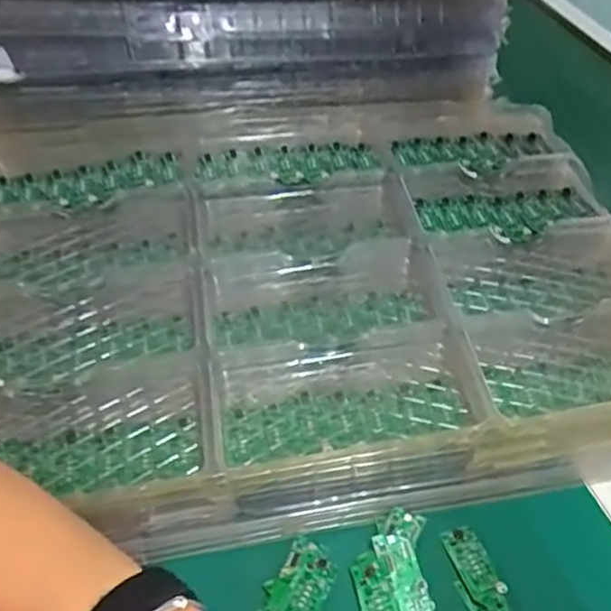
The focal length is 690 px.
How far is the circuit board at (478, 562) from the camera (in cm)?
43.8
